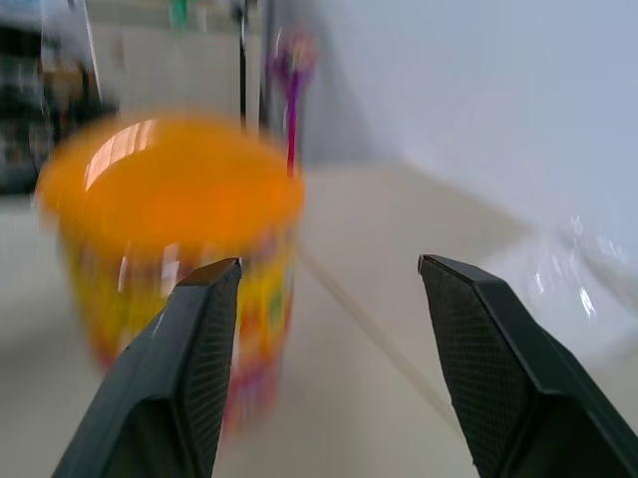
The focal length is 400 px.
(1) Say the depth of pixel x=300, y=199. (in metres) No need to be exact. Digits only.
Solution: 0.22
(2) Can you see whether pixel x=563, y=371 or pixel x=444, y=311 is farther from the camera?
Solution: pixel x=444, y=311
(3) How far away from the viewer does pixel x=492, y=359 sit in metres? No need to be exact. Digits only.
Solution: 0.07
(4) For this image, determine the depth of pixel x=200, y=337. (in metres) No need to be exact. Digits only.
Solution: 0.07
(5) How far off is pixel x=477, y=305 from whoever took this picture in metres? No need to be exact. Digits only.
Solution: 0.07
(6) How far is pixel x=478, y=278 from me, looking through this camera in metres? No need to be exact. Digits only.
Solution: 0.08
